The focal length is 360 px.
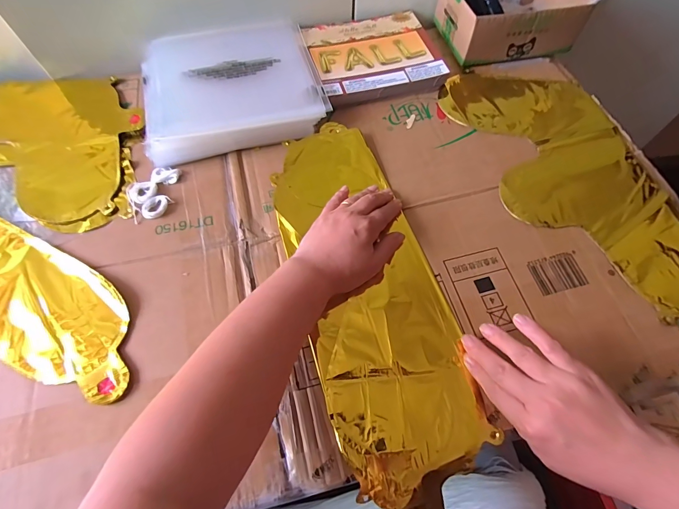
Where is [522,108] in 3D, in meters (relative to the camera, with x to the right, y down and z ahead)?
(0.254, -0.202, 0.491)

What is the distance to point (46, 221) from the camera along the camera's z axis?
417 millimetres

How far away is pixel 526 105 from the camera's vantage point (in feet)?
1.62

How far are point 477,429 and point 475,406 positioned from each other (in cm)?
1.9

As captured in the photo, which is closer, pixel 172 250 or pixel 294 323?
pixel 294 323

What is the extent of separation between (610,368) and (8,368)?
0.58m

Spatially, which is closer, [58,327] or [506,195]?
[58,327]

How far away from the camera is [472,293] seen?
376mm

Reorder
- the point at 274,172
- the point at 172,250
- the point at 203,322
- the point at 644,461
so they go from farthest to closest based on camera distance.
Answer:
the point at 274,172, the point at 172,250, the point at 203,322, the point at 644,461

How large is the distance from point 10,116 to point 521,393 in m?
0.74

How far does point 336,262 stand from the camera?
34.0 centimetres

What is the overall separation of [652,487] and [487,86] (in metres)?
0.49

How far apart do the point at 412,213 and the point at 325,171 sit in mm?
122

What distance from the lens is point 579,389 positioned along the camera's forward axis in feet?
0.88

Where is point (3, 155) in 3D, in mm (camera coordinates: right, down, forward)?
(-439, -130, 470)

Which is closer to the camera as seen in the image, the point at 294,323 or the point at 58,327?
the point at 294,323

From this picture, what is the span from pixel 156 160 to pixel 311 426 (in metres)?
0.36

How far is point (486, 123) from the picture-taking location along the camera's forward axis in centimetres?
48.8

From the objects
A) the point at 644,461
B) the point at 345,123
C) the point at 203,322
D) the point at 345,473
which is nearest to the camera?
the point at 644,461

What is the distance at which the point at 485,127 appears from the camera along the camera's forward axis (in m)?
0.49

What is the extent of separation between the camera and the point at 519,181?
434mm

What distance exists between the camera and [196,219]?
0.42 metres

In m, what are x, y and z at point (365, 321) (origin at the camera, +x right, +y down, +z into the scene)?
(0.026, 0.067, 0.357)
